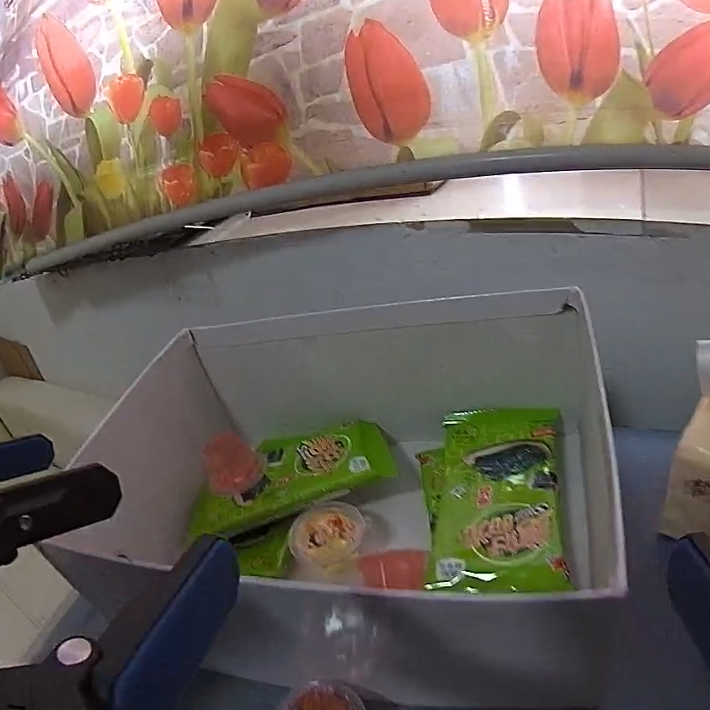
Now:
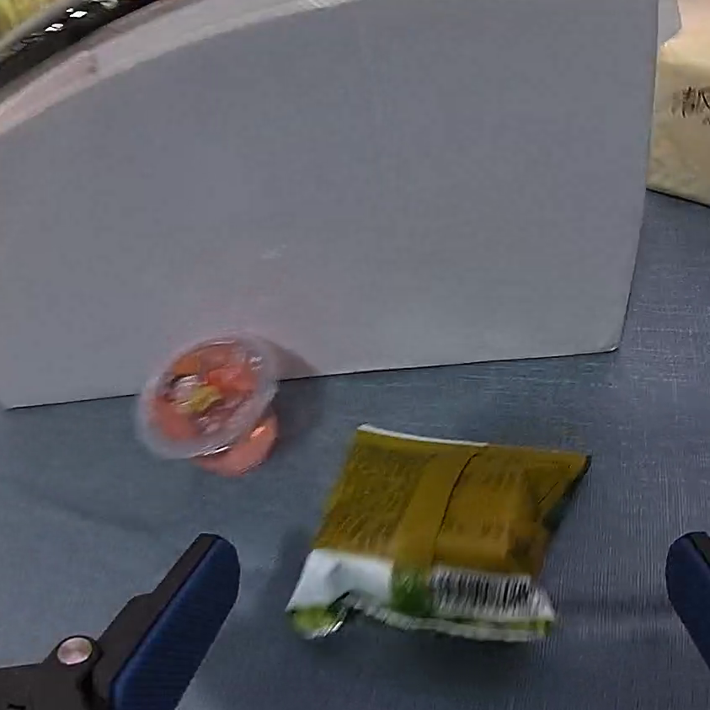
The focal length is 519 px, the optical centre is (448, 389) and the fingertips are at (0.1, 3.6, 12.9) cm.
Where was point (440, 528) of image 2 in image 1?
out of view
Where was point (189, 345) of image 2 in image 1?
[309, 686]
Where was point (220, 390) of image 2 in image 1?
out of view
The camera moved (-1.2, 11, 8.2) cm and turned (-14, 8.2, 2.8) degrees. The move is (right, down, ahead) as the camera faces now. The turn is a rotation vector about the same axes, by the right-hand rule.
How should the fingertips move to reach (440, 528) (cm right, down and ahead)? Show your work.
Match in image 1: out of view, so can't triangulate
Depth by eye ≈ 11.6 cm
Right of the camera = (x − centre x) × depth ÷ focal length = (440 − 448) × 11.6 ÷ 519 = -0.2 cm
Down from the camera = (y − centre y) × depth ÷ focal length = (528 − 389) × 11.6 ÷ 519 = 3.1 cm
From the fingertips = (right, down, depth) − fingertips = (-0.2, 3.1, 11.6) − (0.1, 3.6, 12.9) = (-0.3, -0.5, -1.3) cm
Between the fingers? yes
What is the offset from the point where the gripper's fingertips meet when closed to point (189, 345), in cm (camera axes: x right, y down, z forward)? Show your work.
Match in image 1: (309, 686)
Lens distortion: too large to triangulate
Depth by eye ≈ 15.7 cm
Right of the camera ≈ -8.6 cm
Down from the camera ≈ -1.5 cm
From the fingertips = (right, down, depth) − fingertips = (-8.6, -1.5, 15.7) − (0.1, 3.6, 12.9) = (-8.7, -5.1, 2.8) cm
Between the fingers? no
